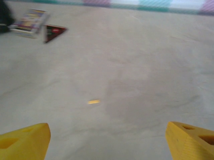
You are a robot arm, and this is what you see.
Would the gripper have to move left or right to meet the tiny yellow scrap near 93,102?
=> Left for the tiny yellow scrap near 93,102.
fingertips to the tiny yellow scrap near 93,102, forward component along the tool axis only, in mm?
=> Roughly 141mm ahead of the tips.
